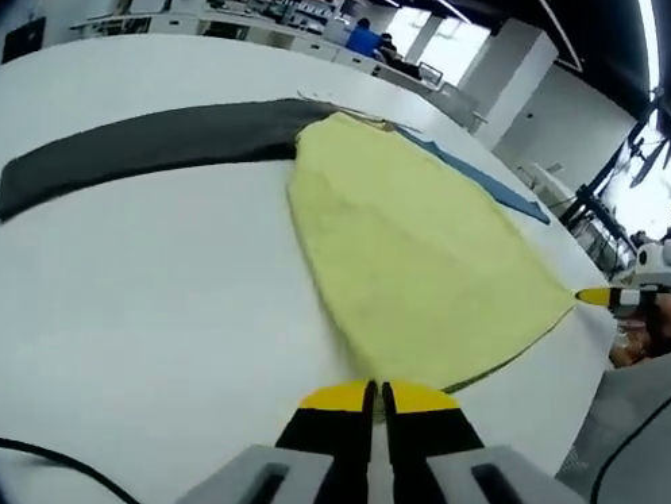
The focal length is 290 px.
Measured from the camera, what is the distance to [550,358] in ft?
0.667

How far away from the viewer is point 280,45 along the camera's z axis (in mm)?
2010

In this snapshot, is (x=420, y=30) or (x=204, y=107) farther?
(x=420, y=30)

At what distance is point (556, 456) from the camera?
12.4cm

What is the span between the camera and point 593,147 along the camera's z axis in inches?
116.19

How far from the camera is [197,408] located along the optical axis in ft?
0.334

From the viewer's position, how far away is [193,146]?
8.80 inches

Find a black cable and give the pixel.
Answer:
(83, 468)

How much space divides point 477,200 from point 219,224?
355 mm

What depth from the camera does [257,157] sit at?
252 mm

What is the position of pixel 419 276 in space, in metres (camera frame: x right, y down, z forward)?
(0.064, 0.018, 0.210)

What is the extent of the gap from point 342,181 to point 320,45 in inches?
91.22

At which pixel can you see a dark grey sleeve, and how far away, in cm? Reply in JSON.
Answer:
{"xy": [146, 146], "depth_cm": 20.1}

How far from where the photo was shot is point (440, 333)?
0.177 m

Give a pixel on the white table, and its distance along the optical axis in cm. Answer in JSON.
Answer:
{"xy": [132, 308], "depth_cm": 12.1}

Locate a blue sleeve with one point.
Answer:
(477, 173)

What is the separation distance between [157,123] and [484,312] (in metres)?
0.359

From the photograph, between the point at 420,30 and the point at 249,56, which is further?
the point at 420,30

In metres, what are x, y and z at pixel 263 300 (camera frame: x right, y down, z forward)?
(-0.041, 0.027, 0.156)

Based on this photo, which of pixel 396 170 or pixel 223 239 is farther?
pixel 396 170

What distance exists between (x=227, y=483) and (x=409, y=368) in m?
0.124
